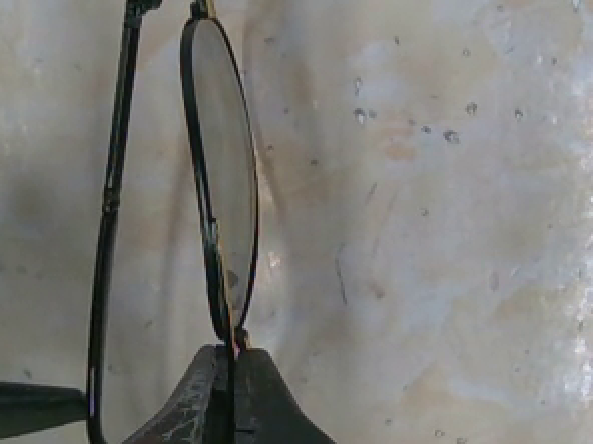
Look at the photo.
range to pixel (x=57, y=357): 0.207 meters.
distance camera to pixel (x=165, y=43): 0.186 meters.
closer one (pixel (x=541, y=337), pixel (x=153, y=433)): Pixel (x=153, y=433).
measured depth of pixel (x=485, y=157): 0.182 meters.
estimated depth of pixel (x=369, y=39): 0.180 meters.
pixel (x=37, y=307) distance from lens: 0.205 meters.
